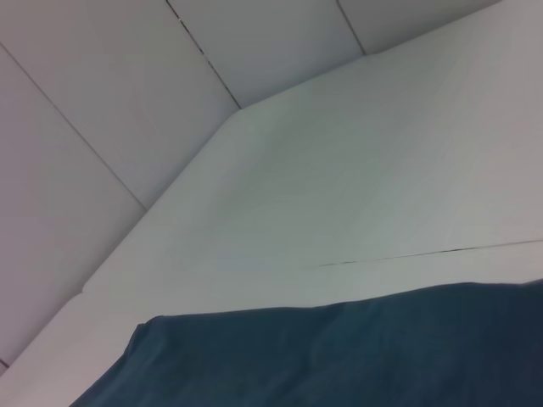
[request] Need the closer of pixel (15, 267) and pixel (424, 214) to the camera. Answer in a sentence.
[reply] That's pixel (424, 214).
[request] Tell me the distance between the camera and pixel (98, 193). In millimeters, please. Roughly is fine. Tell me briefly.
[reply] Depth: 976 millimeters.
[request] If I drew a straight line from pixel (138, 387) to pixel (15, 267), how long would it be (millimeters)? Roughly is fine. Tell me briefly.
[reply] About 439 millimeters, straight-line.
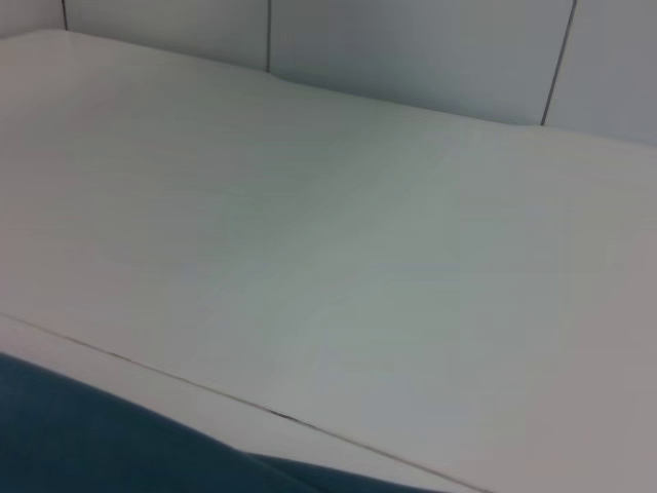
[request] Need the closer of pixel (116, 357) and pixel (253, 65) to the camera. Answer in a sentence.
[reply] That's pixel (116, 357).
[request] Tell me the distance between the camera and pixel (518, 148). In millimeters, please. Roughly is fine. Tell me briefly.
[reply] Depth: 724 millimeters.
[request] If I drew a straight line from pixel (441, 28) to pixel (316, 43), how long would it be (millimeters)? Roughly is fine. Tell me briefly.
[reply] About 168 millimeters, straight-line.
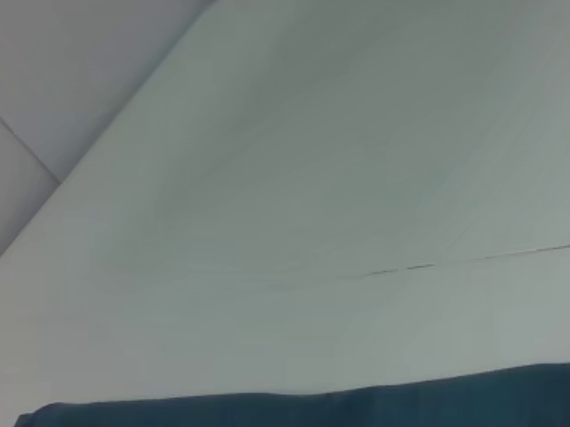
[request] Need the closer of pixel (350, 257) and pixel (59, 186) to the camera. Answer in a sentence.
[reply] That's pixel (350, 257).
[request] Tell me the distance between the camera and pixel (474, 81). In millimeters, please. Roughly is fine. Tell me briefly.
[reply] Depth: 639 millimeters.
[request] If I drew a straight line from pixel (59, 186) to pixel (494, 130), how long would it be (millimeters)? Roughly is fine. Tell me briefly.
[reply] About 600 millimeters, straight-line.
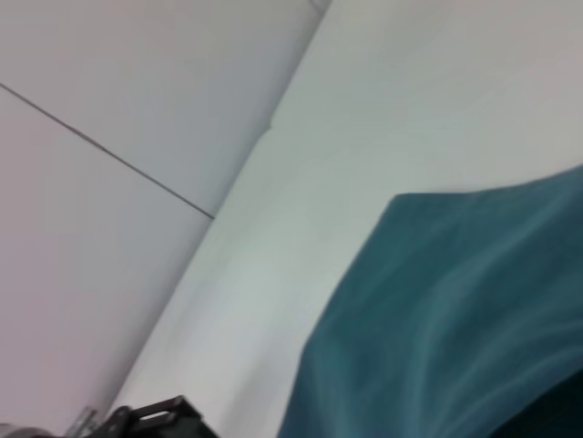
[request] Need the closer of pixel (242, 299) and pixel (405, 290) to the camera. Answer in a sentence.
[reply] That's pixel (405, 290).
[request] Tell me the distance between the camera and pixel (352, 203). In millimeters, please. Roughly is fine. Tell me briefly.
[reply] Depth: 532 millimeters.
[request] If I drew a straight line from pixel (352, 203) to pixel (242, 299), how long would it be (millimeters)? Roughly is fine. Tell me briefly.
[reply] About 172 millimeters, straight-line.
